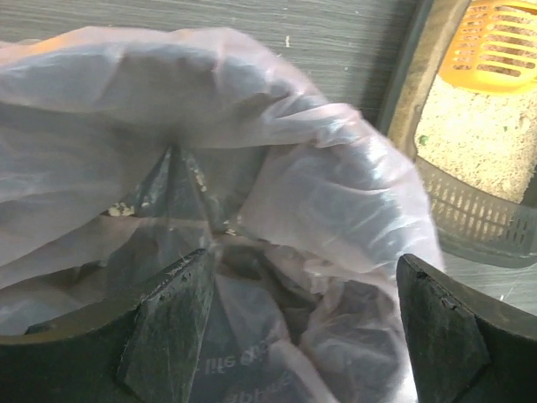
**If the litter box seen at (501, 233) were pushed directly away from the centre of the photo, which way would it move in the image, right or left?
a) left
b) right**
b) right

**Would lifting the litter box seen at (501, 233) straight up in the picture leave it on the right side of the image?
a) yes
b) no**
a) yes

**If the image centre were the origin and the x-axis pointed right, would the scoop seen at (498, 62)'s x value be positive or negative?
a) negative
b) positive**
b) positive

